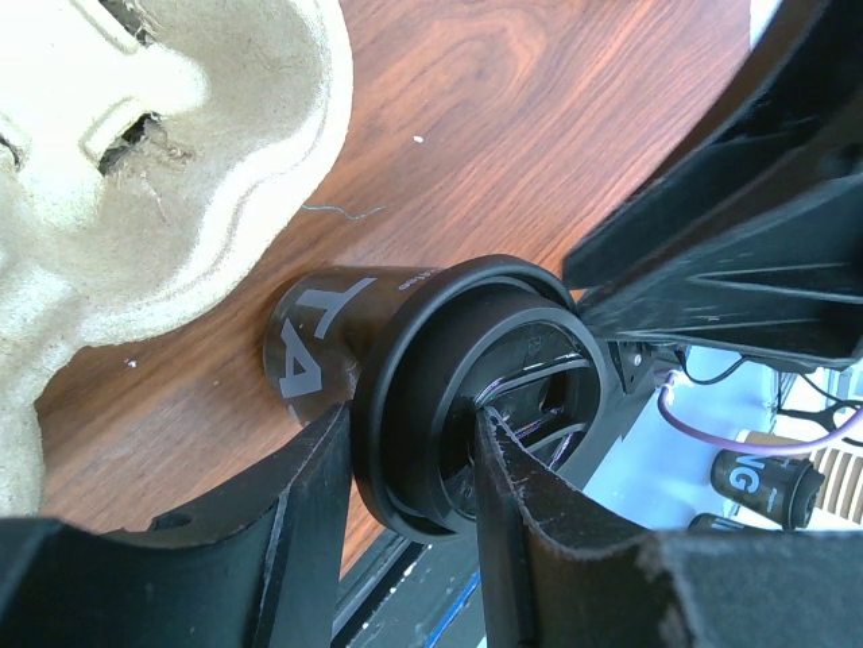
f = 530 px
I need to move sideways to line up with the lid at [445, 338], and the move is 1 cm to the right.
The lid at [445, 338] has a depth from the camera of 14 cm.
